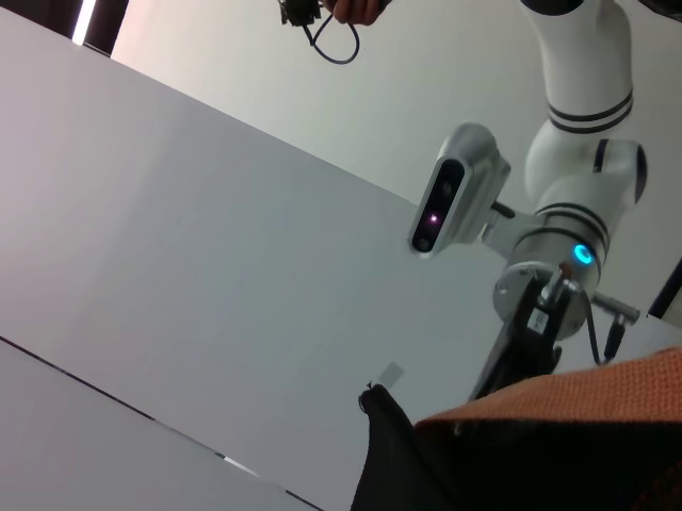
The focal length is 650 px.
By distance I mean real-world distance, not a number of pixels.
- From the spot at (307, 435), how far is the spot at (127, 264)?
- Somewhere around 0.316 metres.
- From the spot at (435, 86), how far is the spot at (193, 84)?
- Somewhere around 0.659 metres.
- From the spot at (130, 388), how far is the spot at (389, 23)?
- Somewhere around 1.229 metres.
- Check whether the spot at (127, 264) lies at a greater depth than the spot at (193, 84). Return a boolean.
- False
